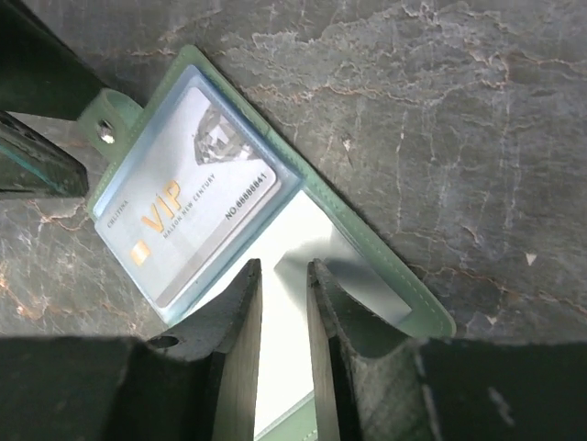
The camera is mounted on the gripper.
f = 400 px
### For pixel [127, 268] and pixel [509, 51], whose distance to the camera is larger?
pixel [127, 268]

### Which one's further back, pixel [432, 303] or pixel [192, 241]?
pixel [192, 241]

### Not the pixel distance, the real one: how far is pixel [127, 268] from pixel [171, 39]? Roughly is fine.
11cm

